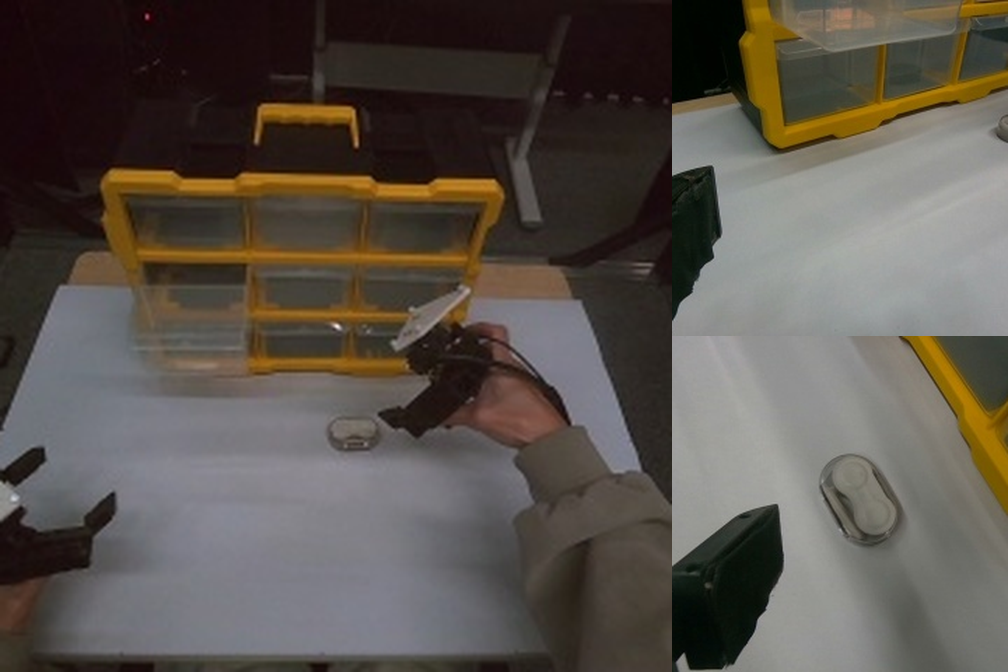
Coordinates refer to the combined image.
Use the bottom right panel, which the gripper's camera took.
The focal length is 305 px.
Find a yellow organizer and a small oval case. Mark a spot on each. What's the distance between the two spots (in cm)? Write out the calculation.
Yellow organizer: pixel (1005, 486), depth ≈ 21.0 cm
Small oval case: pixel (860, 499), depth ≈ 20.1 cm
Difference across the image ≈ 10.1 cm
Depth difference = 21.0 - 20.1 = 0.9 cm
Total distance = √(difference across the image² + depth difference²) = √(10.1² + 0.9²) = 10.1 cm
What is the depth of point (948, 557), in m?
0.214
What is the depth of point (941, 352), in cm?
22.8
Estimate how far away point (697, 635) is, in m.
0.062
